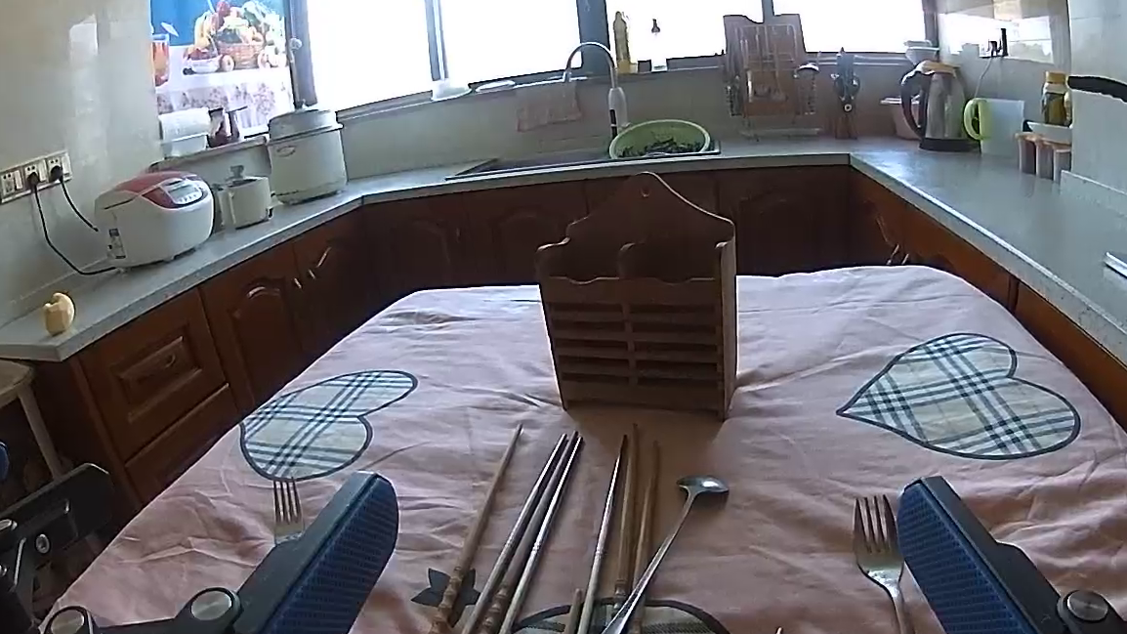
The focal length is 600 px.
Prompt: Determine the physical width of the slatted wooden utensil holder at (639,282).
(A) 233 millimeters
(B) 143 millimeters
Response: B

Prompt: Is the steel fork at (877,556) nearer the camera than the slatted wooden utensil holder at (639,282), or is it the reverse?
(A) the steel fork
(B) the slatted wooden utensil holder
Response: A

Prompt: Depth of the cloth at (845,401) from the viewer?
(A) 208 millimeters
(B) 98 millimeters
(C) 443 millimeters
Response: C

